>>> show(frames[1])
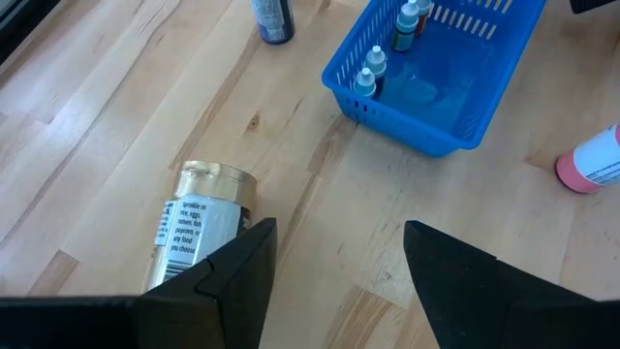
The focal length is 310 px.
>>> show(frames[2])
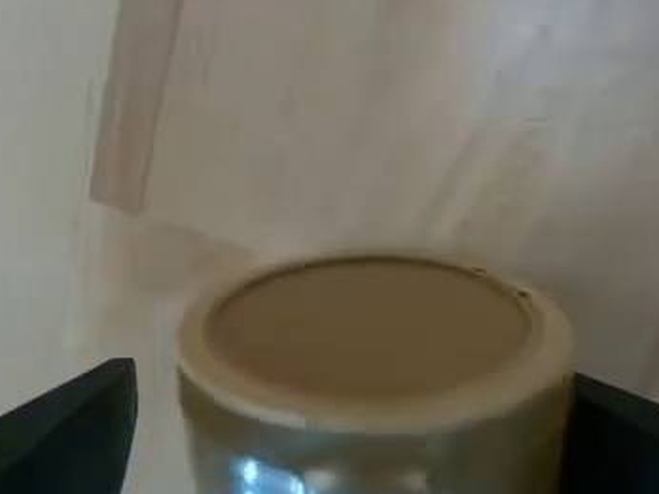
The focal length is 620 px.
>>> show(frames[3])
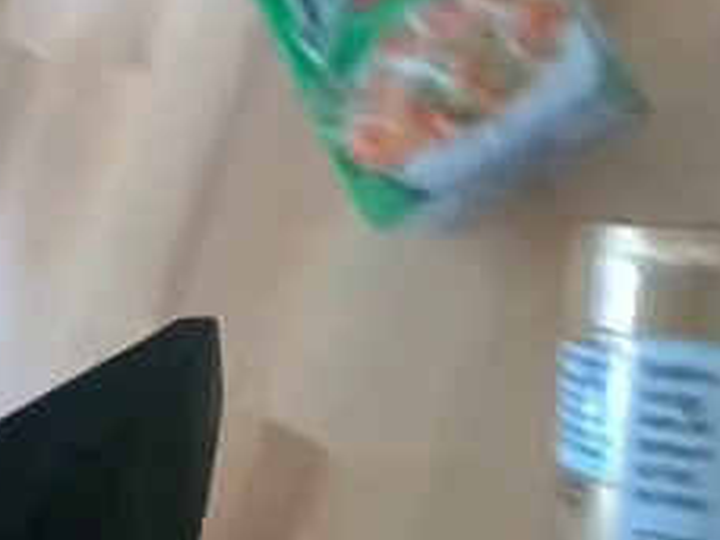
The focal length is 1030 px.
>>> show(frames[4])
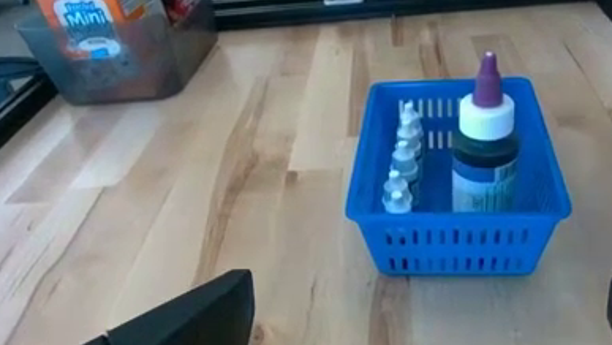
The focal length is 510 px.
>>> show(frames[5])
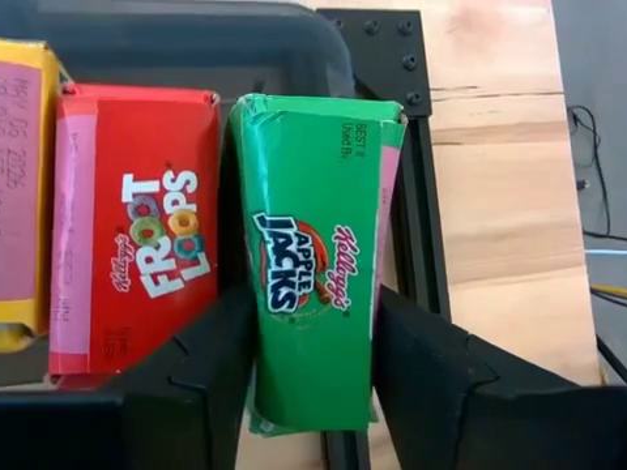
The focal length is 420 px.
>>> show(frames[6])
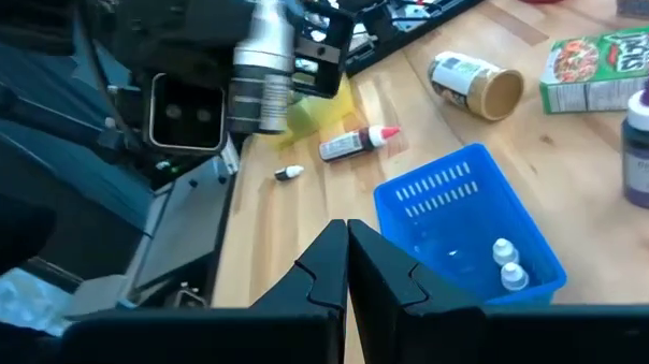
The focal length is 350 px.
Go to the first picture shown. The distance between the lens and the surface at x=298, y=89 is 28.4 cm.
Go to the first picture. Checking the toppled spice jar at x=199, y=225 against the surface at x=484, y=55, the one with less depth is the toppled spice jar at x=199, y=225.
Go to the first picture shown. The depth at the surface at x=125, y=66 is 30.7 cm.
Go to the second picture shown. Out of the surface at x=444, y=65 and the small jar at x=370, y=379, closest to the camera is the small jar at x=370, y=379.
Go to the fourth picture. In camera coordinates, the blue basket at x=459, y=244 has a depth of 26.1 cm.
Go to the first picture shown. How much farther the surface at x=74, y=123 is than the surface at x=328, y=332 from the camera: 7.1 cm.
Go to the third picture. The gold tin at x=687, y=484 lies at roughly 21.2 cm from the camera.
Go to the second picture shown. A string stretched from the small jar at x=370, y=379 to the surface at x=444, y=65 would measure 5.8 cm.
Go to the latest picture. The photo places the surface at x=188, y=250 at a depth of 225.7 cm.
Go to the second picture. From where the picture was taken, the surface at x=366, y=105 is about 11.3 cm away.
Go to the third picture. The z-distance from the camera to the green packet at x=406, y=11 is 25.5 cm.
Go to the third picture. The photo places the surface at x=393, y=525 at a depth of 30.7 cm.
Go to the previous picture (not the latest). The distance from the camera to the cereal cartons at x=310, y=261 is 8.4 cm.
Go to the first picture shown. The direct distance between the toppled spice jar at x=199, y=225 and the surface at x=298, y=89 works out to 15.4 cm.
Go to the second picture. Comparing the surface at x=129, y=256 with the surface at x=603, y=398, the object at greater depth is the surface at x=129, y=256.
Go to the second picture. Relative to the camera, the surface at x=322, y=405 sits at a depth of 7.6 cm.
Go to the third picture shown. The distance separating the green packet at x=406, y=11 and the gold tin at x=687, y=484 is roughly 13.0 cm.
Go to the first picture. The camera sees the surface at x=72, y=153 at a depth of 27.9 cm.
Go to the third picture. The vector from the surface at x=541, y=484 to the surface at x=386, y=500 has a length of 4.8 cm.
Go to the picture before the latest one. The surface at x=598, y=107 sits 138.6 cm from the camera.
